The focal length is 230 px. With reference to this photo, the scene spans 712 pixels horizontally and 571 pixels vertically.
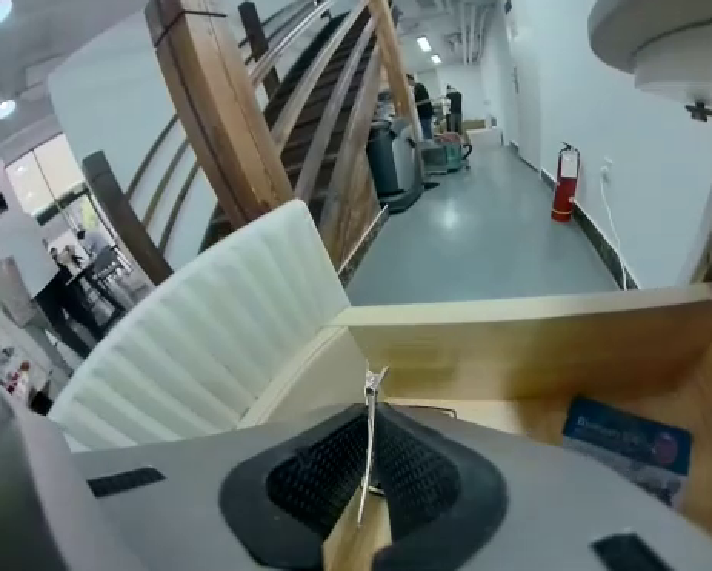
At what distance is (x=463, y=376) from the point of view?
0.138m

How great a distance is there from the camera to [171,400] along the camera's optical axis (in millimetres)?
78

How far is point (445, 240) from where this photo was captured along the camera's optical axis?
1399 millimetres

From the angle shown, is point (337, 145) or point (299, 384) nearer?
point (299, 384)

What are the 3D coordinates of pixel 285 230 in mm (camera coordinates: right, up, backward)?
(-36, 28, -114)

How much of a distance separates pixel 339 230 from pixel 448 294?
2.162 feet

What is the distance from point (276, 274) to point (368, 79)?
2058 millimetres

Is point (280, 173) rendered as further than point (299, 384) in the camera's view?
Yes

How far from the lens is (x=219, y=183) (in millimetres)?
590

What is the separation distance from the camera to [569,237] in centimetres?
104.3

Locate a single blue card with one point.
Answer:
(623,439)

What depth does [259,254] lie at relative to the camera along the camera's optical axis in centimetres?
10.7

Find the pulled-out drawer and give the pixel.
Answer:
(537, 330)

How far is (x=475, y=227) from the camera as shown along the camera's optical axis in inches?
56.29

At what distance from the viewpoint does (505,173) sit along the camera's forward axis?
6.971ft

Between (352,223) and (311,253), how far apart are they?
130.1cm

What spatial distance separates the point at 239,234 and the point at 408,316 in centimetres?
9.7

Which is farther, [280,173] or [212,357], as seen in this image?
[280,173]

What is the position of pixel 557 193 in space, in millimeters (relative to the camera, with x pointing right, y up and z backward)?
(1233, 586, -1092)
